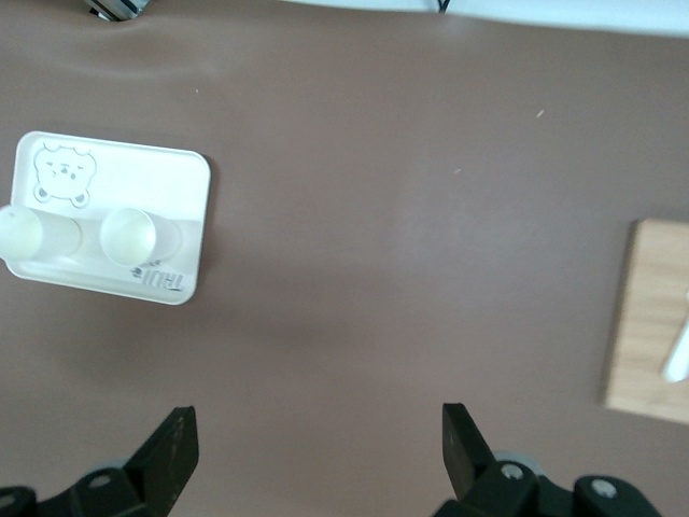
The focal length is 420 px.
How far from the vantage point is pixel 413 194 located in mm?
556

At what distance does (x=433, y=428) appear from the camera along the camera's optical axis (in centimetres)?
55.8

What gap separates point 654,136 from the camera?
1.691 feet

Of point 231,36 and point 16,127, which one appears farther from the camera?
point 16,127

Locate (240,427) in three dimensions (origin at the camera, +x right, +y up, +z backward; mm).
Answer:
(-152, -238, -593)

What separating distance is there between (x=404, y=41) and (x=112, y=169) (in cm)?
45.3

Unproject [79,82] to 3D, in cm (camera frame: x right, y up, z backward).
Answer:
(-39.9, 26.5, -61.4)

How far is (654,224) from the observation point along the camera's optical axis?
50.4 cm

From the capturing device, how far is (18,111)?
628 mm

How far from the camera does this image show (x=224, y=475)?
597mm

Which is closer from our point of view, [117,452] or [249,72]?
[249,72]

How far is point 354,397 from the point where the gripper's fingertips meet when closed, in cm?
42.7

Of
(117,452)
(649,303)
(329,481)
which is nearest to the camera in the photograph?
(649,303)

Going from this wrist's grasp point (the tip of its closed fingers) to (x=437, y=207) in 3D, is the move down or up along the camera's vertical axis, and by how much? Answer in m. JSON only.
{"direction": "up", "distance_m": 0.130}

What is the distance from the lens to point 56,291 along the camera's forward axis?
2.056ft

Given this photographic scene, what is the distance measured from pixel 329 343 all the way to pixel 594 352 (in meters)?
0.34

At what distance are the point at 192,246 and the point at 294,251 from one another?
0.492 feet

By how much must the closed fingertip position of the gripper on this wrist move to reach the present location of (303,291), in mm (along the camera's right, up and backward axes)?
(-50, 17, -414)

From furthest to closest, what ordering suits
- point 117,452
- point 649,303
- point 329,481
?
point 117,452 > point 329,481 > point 649,303

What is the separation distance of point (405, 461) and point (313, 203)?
374mm

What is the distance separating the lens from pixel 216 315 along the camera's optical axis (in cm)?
59.5

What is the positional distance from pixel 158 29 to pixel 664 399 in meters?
0.84

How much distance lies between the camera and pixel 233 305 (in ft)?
1.94

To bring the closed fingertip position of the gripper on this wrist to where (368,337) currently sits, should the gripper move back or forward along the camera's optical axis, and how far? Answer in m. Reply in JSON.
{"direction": "forward", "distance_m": 0.403}

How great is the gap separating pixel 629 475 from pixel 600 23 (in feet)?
1.89

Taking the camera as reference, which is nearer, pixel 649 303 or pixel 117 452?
pixel 649 303

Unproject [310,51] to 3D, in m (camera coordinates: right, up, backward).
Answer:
(-0.050, 0.287, -0.569)
